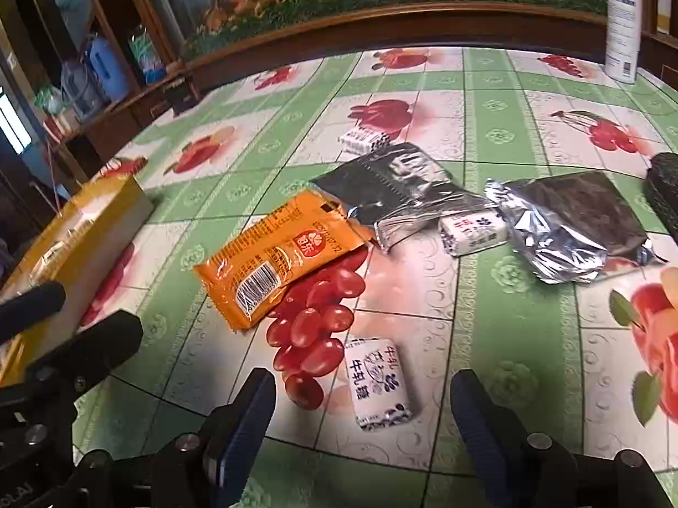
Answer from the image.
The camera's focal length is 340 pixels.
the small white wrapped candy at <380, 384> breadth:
2 centimetres
